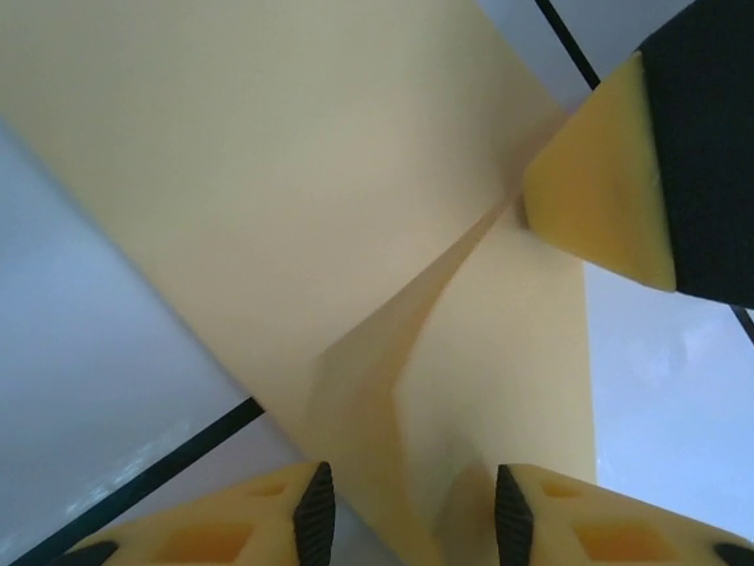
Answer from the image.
> hmm, the paper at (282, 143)... left of my hand or right?
left
> The paper — how far ahead of the fingertips along the approach axis? (Unit: millimeters) Just the number.
42
